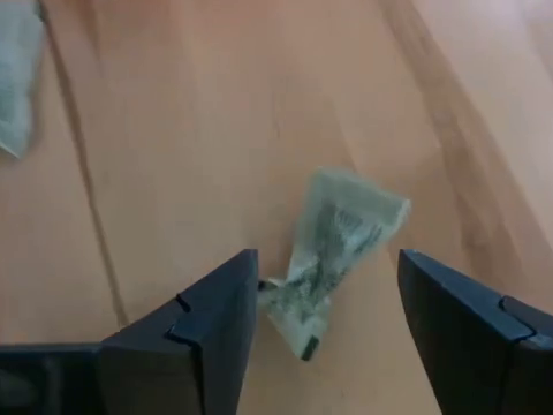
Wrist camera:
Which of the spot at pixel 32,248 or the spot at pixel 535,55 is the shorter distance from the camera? The spot at pixel 32,248
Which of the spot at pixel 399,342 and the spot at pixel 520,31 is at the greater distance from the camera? The spot at pixel 520,31
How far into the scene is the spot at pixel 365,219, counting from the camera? 0.112 m
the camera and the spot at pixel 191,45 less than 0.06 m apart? No
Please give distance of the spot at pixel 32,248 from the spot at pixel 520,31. 0.193 m
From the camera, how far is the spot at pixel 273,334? 0.117 m
